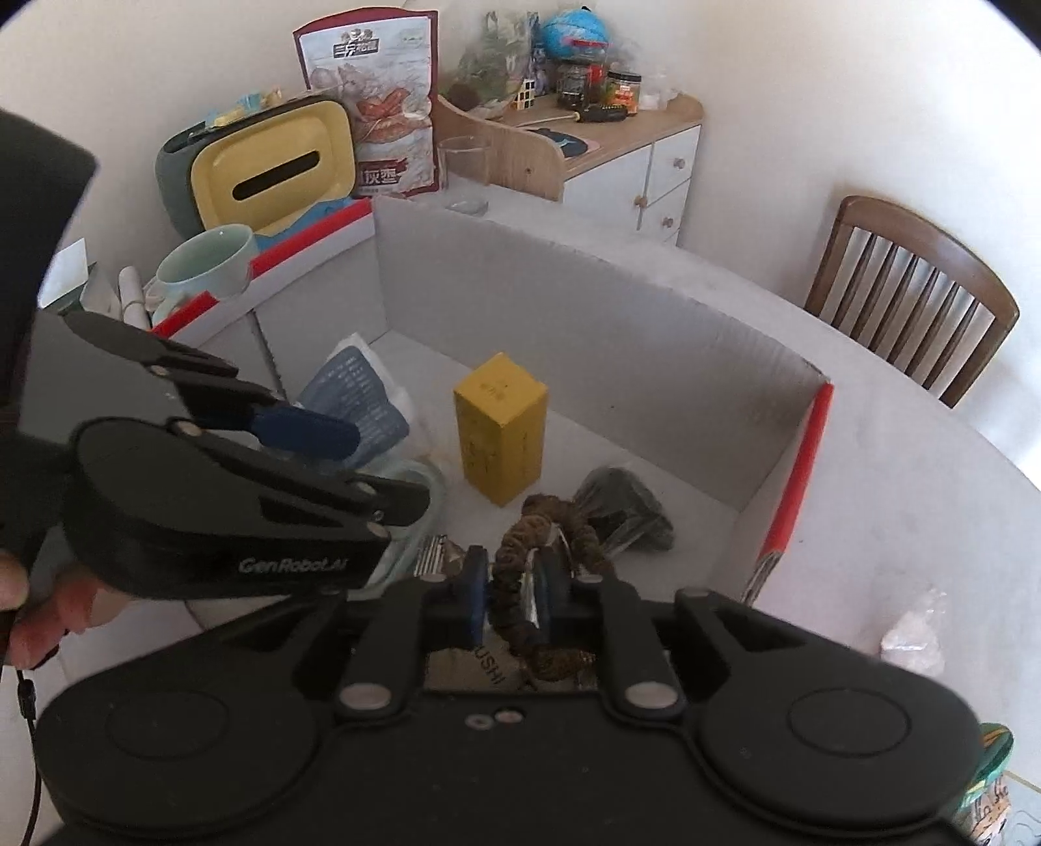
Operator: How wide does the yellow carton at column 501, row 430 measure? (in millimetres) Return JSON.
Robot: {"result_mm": 41}
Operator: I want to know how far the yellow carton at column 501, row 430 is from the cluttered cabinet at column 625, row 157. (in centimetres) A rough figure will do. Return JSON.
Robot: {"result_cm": 59}
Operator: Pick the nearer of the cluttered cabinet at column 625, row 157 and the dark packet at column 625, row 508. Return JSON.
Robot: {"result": "dark packet"}
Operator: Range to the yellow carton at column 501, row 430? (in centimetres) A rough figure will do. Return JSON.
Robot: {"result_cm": 20}
